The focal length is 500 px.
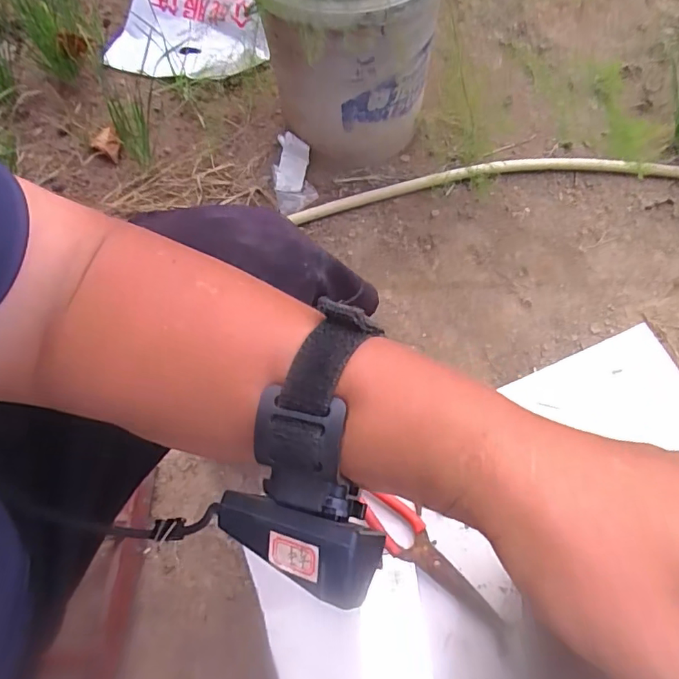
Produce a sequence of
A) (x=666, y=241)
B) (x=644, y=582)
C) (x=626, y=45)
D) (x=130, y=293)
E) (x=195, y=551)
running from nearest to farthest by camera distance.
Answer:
(x=644, y=582) < (x=130, y=293) < (x=195, y=551) < (x=666, y=241) < (x=626, y=45)

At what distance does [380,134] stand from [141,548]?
29.24 inches

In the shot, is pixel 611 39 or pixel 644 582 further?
pixel 611 39

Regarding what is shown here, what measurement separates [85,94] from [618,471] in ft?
3.997

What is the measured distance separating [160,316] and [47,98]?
1.075 m

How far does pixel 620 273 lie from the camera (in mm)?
815

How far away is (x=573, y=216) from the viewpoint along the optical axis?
2.810 ft

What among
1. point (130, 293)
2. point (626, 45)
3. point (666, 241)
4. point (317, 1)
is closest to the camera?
point (130, 293)

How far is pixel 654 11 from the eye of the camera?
965 millimetres

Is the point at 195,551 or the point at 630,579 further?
the point at 195,551

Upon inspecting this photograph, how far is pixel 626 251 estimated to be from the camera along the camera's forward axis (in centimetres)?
83.0

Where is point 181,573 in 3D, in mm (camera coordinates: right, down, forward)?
(-213, 316, 717)

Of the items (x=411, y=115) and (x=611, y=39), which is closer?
(x=411, y=115)

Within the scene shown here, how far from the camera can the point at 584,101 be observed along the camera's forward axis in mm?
926

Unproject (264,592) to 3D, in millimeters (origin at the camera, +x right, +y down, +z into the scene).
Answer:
(-51, 172, 360)

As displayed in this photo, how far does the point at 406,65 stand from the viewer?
2.371 feet

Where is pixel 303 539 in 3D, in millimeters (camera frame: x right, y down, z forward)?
(-14, 80, 209)

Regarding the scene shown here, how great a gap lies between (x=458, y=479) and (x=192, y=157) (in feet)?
3.140

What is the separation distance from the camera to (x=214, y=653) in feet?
2.194

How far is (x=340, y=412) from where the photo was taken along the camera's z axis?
0.194m

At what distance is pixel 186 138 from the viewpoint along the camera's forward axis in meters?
0.988

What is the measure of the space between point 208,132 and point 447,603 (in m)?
0.951

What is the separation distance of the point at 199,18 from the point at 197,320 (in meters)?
1.199
